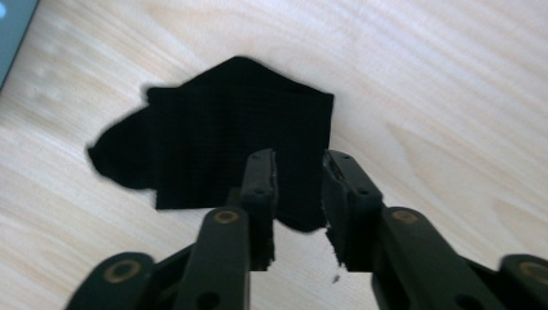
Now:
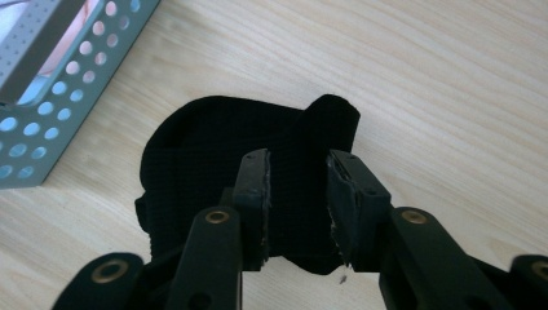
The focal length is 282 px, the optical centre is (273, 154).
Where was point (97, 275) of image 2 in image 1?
on the gripper
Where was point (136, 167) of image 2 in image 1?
[95, 106]
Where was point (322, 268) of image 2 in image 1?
[310, 225]
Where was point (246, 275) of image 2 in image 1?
hidden
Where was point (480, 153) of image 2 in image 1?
[510, 102]
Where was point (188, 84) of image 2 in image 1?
out of view
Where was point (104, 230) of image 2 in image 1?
[67, 176]
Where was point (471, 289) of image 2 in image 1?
on the gripper
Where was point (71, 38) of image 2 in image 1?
out of view
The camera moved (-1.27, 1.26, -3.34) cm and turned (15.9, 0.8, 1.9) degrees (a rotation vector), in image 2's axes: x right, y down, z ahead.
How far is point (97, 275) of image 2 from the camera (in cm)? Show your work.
Match in image 1: it moves with the camera, so can't triangulate
Estimated depth ~ 5.5 cm
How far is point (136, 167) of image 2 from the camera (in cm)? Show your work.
Match in image 1: (95, 106)
Lens distortion: small
Without the rotation = (95, 106) rotated by (-15.9, -0.8, -1.9) degrees = (90, 191)
Disparity in x = 90 - 136 = -46 px
Pixels from centre = 90 - 273 = -183 px
Depth = (focal length * move right - pixels from centre * move ahead) / disparity = (282 * (-1.27) - (-183) * (-3.34)) / (-46) = (-358.14 - 611.22) / (-46) = -969.36 / (-46) = 21.1 cm
